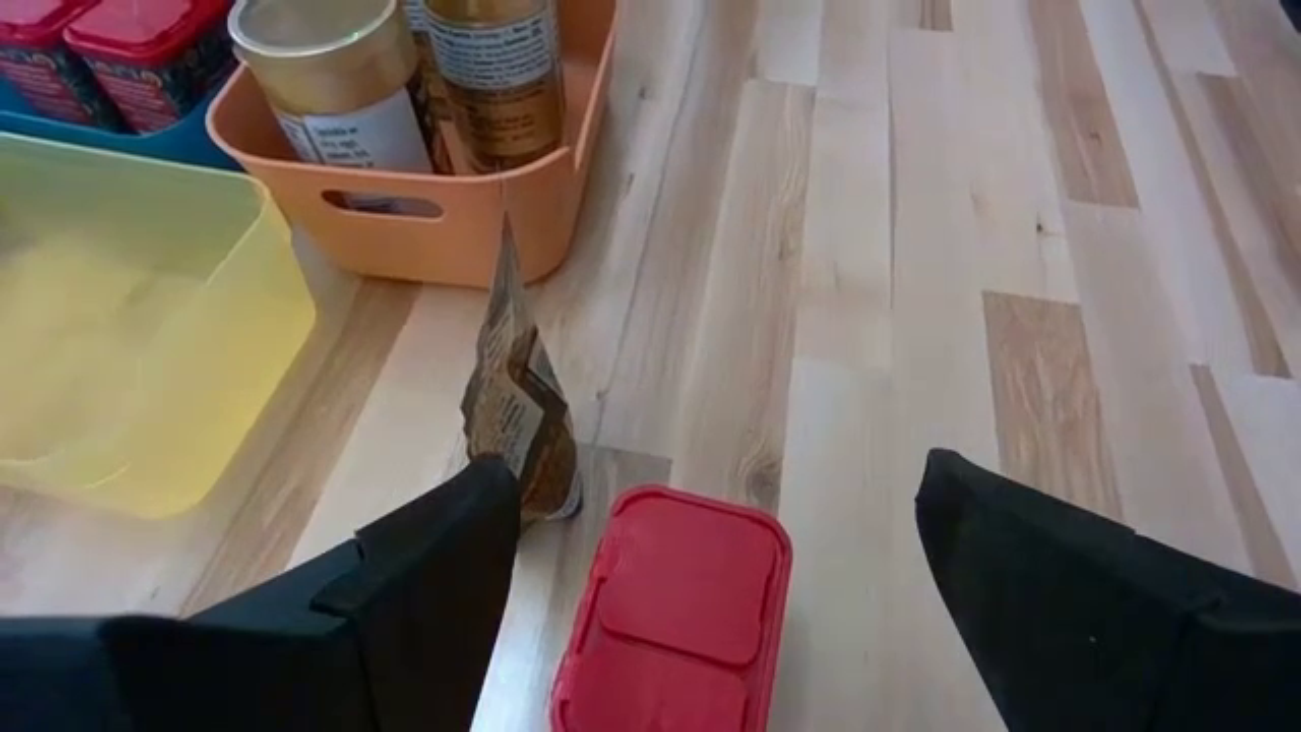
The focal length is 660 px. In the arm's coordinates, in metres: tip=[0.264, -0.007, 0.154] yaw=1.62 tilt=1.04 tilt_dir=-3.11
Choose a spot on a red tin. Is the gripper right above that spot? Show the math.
Red tin: at (675, 635)
Spot straight below the gripper: (692, 613)
Gap right in the picture: about -0.004 m
Gap up in the picture: about -0.005 m
Picture right, in the arm's axes = (cos(yaw), sin(yaw)) = (cos(1.62), sin(1.62)) = (-0.049, 0.999)
Picture up, in the arm's axes = (-sin(yaw), cos(yaw)) = (-0.999, -0.049)
Move = gap right * picture right + gap up * picture up = -0.004 * (-0.049, 0.999) + (-0.005) * (-0.999, -0.049) = (0.005, -0.004) m
New position = tip + move = (0.264, -0.007) + (0.005, -0.004) = (0.269, -0.011) m
Length of the move = sqrt(0.005^2 + (-0.004)^2) = 0.006 m
Lined up (within 0.02 m)? 0.006 < 0.02, so yes
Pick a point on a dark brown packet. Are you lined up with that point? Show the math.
Dark brown packet: at (519, 397)
Spot straight below the gripper: (692, 613)
Gap right in the picture: about -0.051 m
Gap up in the picture: about 0.074 m
Picture right, in the arm's axes = (cos(yaw), sin(yaw)) = (cos(1.62), sin(1.62)) = (-0.049, 0.999)
Picture up, in the arm's axes = (-sin(yaw), cos(yaw)) = (-0.999, -0.049)
Move = gap right * picture right + gap up * picture up = -0.051 * (-0.049, 0.999) + 0.074 * (-0.999, -0.049) = (-0.071, -0.055) m
New position = tip + move = (0.264, -0.007) + (-0.071, -0.055) = (0.193, -0.062) m
Length of the move = sqrt((-0.071)^2 + (-0.055)^2) = 0.090 m
Lined up (within 0.02 m)? 0.090 >= 0.02, so no
